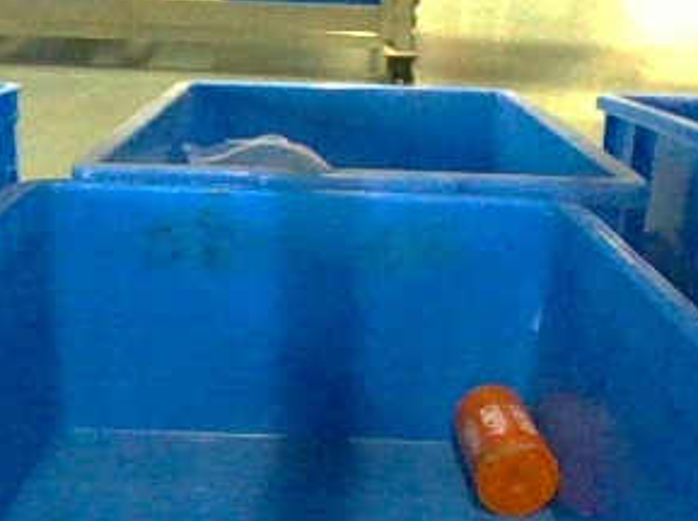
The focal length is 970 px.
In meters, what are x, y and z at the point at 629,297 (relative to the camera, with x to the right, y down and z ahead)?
(0.125, 0.018, 0.441)

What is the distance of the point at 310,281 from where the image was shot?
57.5cm

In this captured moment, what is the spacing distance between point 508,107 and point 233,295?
499 mm

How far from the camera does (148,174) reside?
0.579 meters

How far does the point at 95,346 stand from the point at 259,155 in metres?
0.296

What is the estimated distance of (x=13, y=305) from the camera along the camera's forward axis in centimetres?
49.6

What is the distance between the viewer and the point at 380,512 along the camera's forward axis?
1.731ft

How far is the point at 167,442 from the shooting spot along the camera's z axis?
0.579m

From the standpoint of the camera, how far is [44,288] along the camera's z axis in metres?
0.548

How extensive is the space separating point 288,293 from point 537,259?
14.6 cm

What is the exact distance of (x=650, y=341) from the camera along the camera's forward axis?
16.01 inches

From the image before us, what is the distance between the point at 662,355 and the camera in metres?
0.392

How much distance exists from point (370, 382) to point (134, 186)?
0.596 feet

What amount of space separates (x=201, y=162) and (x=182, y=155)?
0.078 ft

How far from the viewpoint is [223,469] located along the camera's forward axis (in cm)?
55.7

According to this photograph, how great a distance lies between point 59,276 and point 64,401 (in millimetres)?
78

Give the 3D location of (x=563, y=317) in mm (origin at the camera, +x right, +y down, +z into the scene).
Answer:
(117, 32, 539)

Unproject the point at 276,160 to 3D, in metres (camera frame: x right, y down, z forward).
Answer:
(-0.061, -0.081, 0.813)
